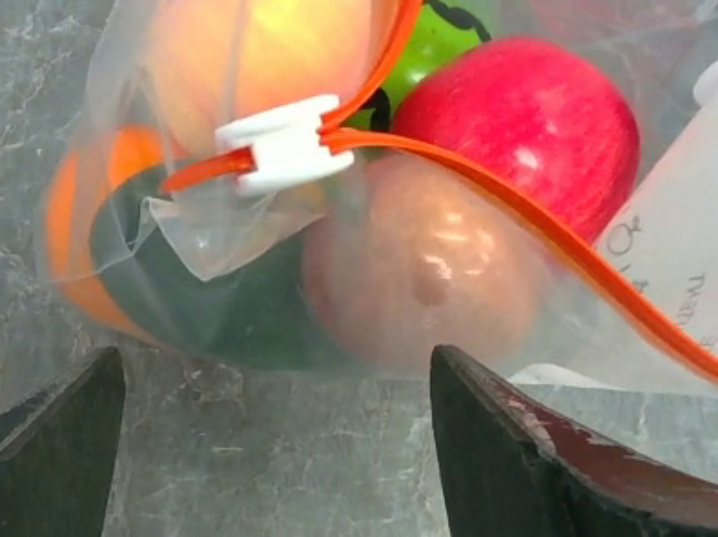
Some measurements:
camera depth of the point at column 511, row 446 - 0.098m
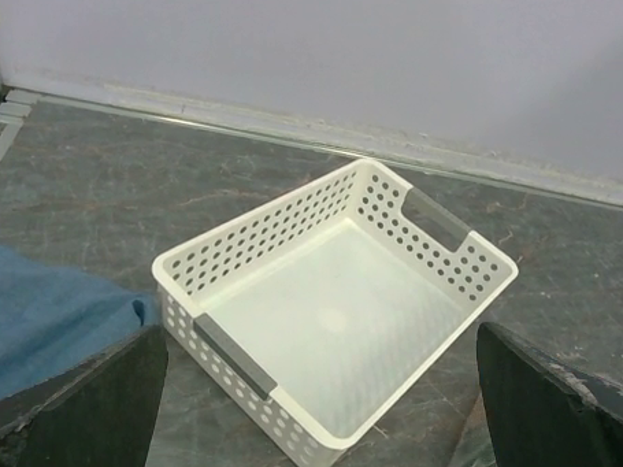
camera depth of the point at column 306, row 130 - 0.756m
